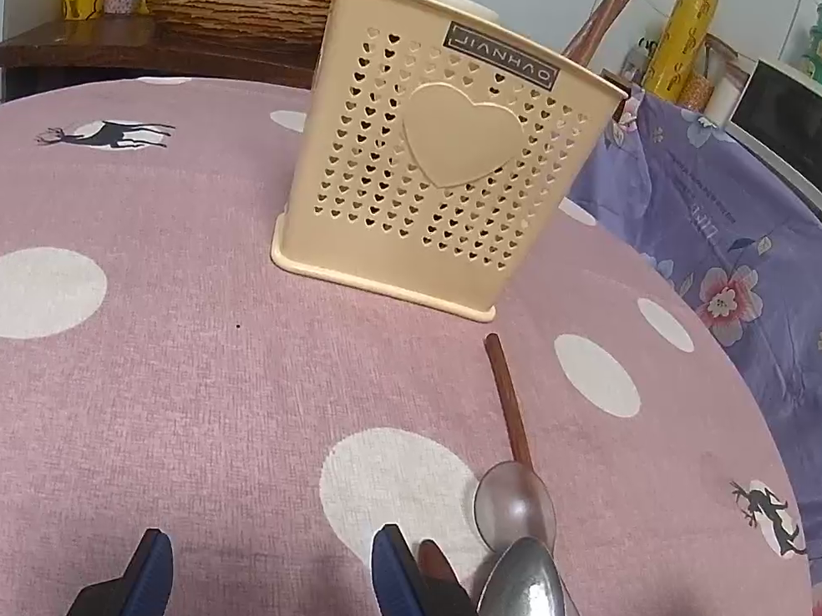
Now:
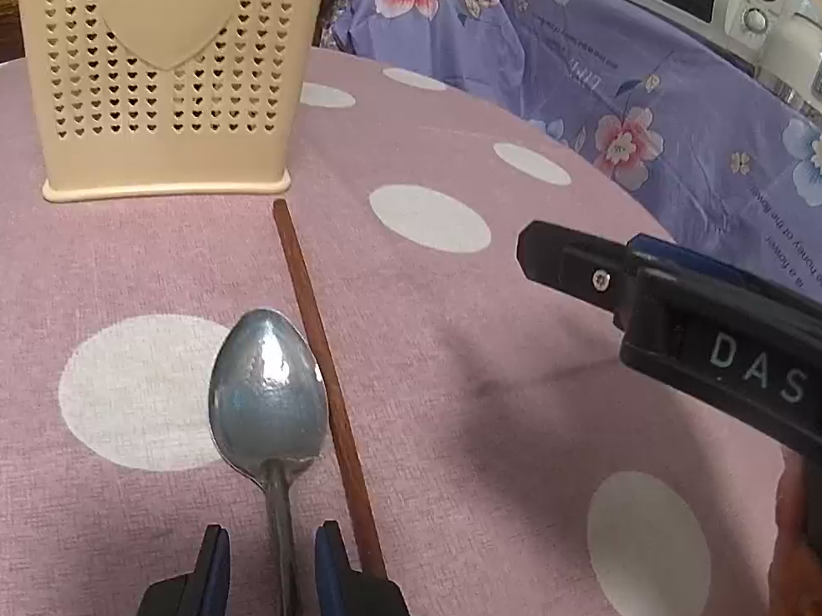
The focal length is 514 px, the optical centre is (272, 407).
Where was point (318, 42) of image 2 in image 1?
hidden
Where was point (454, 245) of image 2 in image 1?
[615, 409]
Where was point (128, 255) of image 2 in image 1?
[368, 357]
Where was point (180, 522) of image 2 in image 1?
out of view
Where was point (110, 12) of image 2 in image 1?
[411, 114]
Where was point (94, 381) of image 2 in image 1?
[353, 487]
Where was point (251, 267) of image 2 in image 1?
[474, 400]
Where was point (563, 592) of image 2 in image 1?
out of view
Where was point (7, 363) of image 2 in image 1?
[263, 444]
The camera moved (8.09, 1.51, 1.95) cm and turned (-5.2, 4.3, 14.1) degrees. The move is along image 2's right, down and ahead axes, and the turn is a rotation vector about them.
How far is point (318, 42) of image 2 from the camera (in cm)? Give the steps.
Match in image 1: hidden, so can't triangulate
Depth by eye ≈ 65.6 cm
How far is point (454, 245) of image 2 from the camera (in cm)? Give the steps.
Match in image 1: (615, 409)
Lens distortion: too large to triangulate
Depth by eye ≈ 24.8 cm
